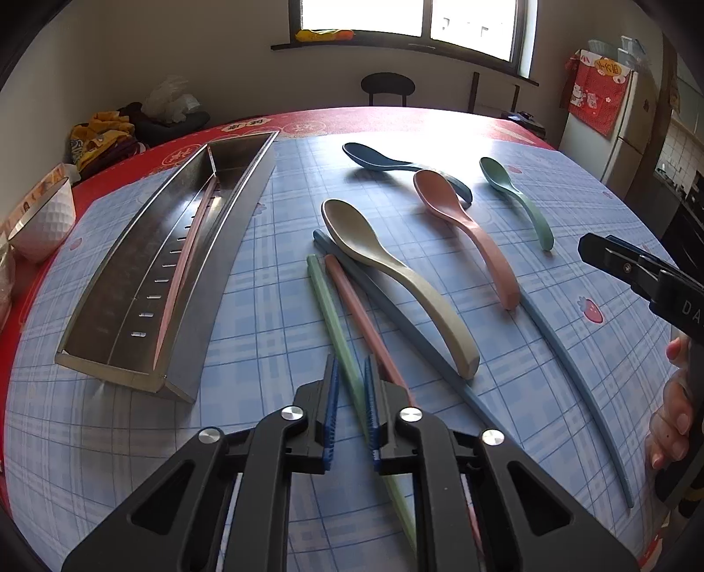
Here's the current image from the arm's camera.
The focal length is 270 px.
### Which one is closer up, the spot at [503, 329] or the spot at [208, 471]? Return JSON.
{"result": "spot at [208, 471]"}

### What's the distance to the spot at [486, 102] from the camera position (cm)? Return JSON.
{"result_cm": 113.7}

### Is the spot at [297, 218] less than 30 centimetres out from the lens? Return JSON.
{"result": true}

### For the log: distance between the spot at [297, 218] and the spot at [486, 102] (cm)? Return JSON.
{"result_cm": 162.8}

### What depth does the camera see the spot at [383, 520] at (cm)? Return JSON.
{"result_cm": 8.5}

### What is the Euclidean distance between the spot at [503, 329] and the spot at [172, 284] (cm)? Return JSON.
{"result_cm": 22.1}

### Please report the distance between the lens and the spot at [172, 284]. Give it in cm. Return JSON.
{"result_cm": 16.1}

